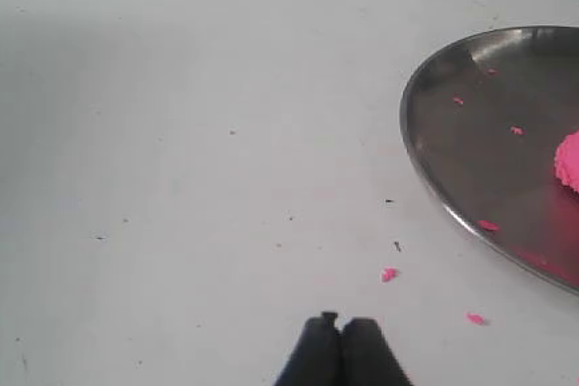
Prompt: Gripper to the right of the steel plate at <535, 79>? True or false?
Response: false

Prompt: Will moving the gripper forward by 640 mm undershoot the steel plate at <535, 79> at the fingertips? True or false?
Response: false

